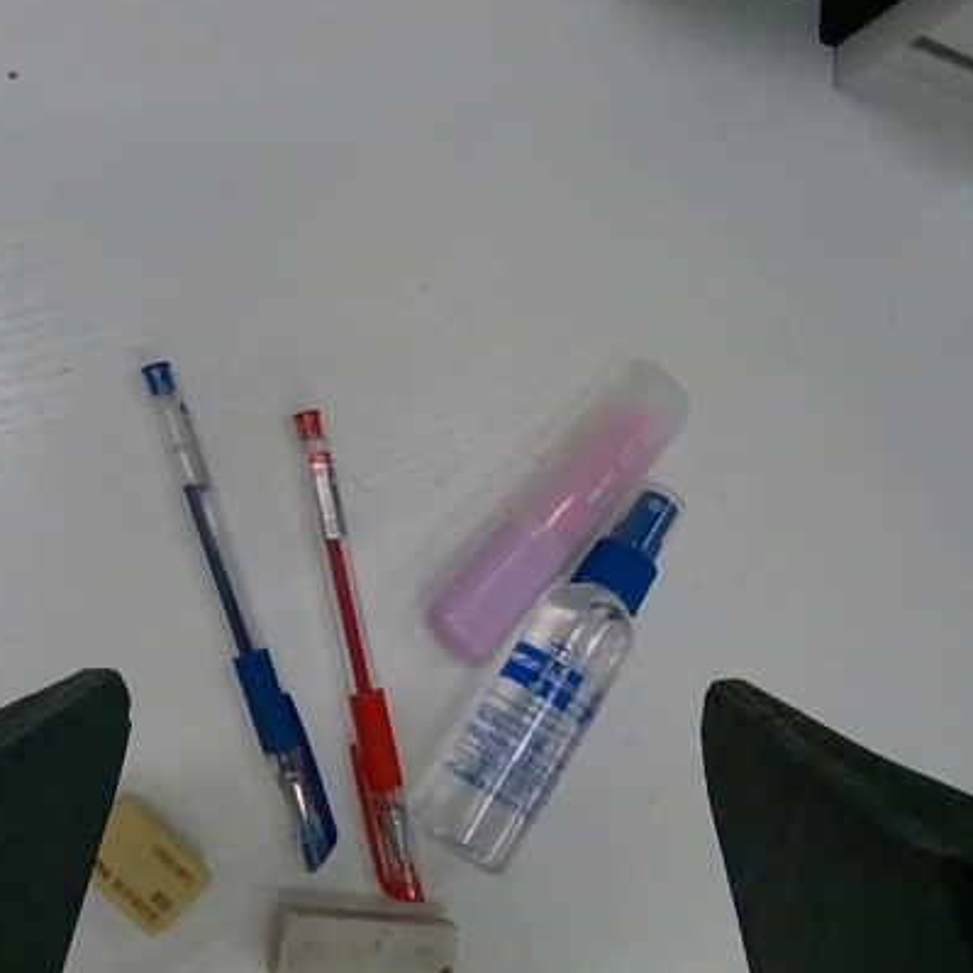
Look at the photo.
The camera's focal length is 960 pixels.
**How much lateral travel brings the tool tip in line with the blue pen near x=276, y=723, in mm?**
41 mm left

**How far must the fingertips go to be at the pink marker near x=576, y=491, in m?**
0.160 m

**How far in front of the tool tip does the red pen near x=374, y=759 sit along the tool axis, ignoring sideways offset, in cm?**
5.5 cm

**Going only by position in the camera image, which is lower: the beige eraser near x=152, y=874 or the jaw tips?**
the beige eraser near x=152, y=874

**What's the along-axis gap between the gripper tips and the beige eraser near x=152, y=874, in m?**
0.017 m

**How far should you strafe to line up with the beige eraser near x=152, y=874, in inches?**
2.8 in left

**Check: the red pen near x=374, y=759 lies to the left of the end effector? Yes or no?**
yes

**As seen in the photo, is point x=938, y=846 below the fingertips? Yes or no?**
yes

